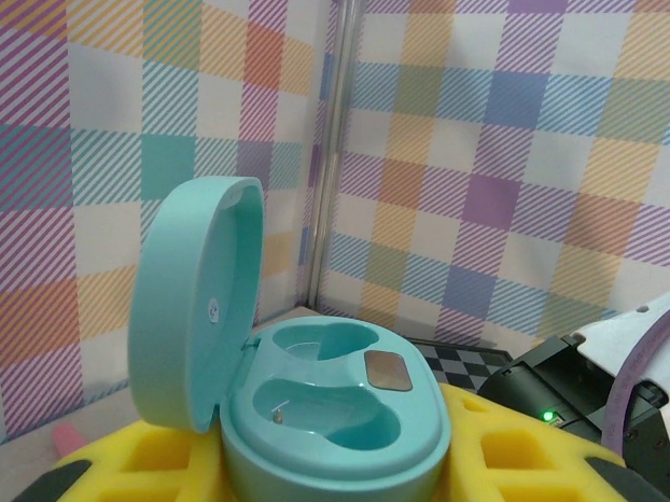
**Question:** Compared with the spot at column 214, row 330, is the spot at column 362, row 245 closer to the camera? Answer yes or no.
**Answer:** No

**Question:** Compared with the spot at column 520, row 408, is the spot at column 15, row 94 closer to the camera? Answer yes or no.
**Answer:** No

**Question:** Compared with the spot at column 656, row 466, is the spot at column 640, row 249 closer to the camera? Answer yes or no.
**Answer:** No

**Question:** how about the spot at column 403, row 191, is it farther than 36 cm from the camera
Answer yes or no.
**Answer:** Yes

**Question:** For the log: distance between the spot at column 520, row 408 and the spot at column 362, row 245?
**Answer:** Around 71.0 cm

